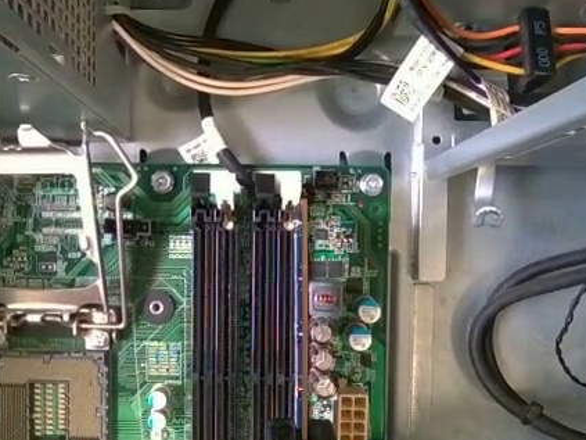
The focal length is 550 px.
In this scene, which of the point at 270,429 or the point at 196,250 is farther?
the point at 196,250

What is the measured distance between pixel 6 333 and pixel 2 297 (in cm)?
1.3

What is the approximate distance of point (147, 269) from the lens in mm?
187

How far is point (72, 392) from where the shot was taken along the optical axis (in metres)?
0.18

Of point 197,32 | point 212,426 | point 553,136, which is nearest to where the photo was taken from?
point 553,136

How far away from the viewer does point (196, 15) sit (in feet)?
0.66

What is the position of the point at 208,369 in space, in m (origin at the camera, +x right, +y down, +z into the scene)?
(-0.029, 0.051, 0.182)

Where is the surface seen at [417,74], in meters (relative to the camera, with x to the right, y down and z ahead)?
(0.037, -0.043, 0.169)

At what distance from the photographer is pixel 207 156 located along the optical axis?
0.642ft

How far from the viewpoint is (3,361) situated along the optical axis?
0.18 meters

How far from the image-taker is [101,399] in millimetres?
182

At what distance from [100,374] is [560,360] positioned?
0.16m

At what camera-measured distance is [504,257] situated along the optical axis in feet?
0.68

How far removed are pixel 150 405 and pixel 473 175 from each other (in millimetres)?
144

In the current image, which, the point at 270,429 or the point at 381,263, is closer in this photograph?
the point at 270,429

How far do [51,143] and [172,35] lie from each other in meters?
0.05

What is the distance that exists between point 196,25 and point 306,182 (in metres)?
0.07

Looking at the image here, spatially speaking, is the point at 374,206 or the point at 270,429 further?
the point at 374,206

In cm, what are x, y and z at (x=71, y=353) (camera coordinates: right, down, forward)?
(-7.7, 4.6, 18.3)

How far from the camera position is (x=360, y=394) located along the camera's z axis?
0.18 metres

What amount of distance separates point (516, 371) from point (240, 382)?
0.347 feet

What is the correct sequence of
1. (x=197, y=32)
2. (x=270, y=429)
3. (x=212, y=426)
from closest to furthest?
(x=270, y=429)
(x=212, y=426)
(x=197, y=32)

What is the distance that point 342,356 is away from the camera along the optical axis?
18.5 cm
